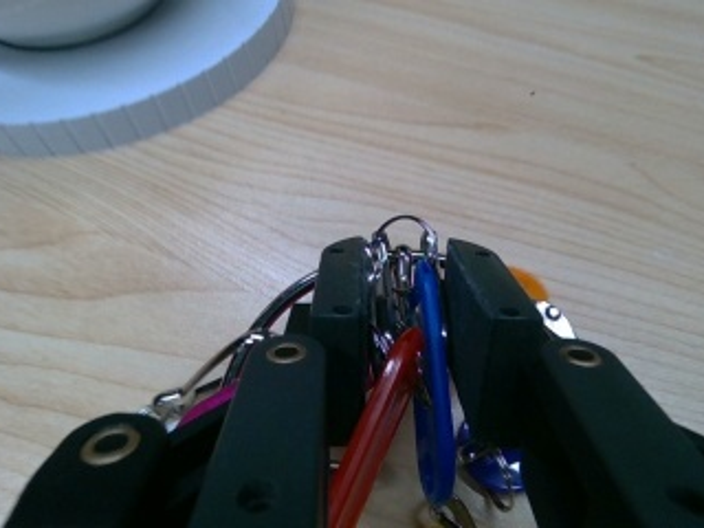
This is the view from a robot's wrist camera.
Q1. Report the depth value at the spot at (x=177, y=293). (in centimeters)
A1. approximately 14.2 cm

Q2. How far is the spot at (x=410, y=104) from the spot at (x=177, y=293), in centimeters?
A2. approximately 10.9 cm

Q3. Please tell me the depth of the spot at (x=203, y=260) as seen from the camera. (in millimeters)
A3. approximately 148 mm

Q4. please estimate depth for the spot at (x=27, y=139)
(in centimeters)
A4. approximately 16.7 cm

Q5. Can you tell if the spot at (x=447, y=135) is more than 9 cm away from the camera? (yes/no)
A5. yes

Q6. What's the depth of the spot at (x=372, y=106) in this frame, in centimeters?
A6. approximately 18.1 cm

